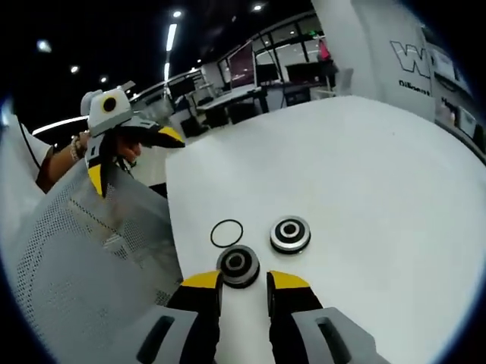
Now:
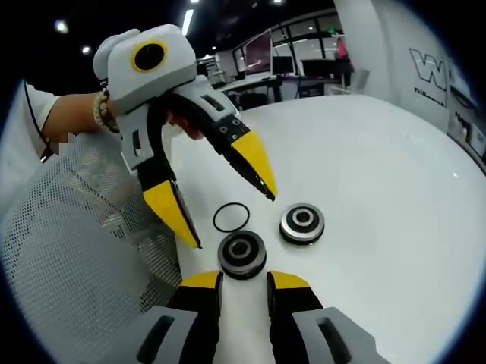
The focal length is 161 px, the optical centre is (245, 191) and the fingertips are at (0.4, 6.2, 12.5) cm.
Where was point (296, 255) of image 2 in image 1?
[287, 263]
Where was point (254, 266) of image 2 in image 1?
[249, 276]
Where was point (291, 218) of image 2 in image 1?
[279, 231]
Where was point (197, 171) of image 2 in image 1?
[190, 190]
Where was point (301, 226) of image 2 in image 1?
[288, 237]
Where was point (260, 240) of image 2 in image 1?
[253, 253]
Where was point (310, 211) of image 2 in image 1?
[296, 223]
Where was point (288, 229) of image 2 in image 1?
[277, 241]
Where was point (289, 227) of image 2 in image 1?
[278, 240]
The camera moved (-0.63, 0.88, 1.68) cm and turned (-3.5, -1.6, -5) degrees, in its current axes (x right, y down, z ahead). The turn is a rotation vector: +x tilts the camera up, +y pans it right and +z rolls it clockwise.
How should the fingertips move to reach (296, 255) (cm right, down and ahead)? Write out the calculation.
Same point in image 1: (287, 263)
Lens distortion: too large to triangulate
Depth by eye ~ 13.3 cm
Right of the camera ~ 4.7 cm
Down from the camera ~ 5.9 cm
Offset = (right, down, depth) - fingertips = (4.7, 5.9, 13.3) - (0.4, 6.2, 12.5) = (4.3, -0.3, 0.8) cm
Would closing now pinch that exact spot? maybe
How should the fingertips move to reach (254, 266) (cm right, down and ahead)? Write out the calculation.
Same point in image 1: (249, 276)
Lens distortion: small
Corrected for the turn = (249, 276) rotated by (3.5, 1.6, 5) degrees = (247, 264)
Disparity in x = 247 - 254 = -7 px, too small to triangulate
Depth by eye ~ 11.6 cm
Right of the camera ~ 0.7 cm
Down from the camera ~ 5.9 cm
Offset = (right, down, depth) - fingertips = (0.7, 5.9, 11.6) - (0.4, 6.2, 12.5) = (0.3, -0.3, -0.9) cm
Would closing now pinch that exact spot? yes
